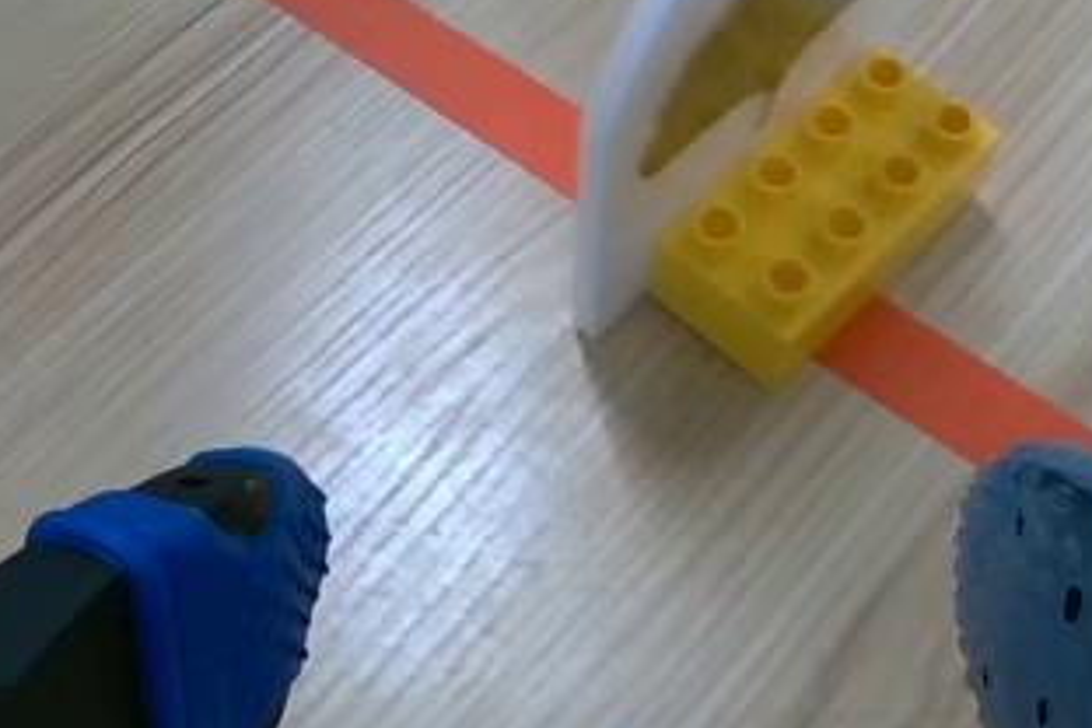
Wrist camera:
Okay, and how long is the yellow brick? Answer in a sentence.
The actual length of the yellow brick is close to 7 cm.

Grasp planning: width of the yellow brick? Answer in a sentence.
The width of the yellow brick is 3 cm.

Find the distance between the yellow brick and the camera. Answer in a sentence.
The range from the camera to the yellow brick is 26 cm.

